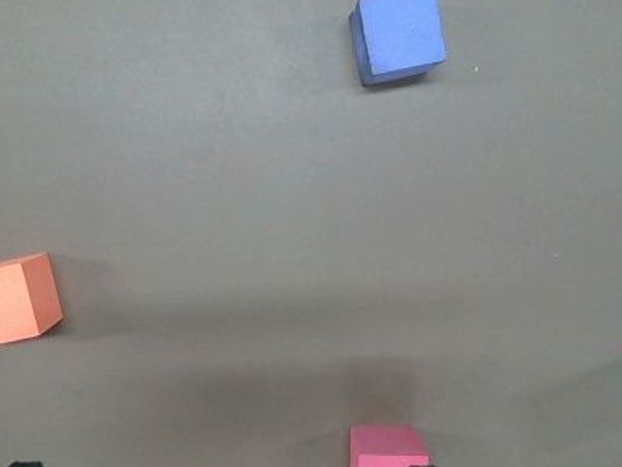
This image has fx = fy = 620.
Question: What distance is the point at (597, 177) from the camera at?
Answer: Around 56.0cm

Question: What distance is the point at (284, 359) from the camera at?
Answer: Around 56.0cm

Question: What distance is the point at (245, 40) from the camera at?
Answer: Around 52.8cm

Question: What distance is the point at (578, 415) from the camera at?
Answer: Around 58.4cm

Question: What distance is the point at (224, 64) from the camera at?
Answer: Around 52.9cm

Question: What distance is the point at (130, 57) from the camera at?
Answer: Around 52.3cm

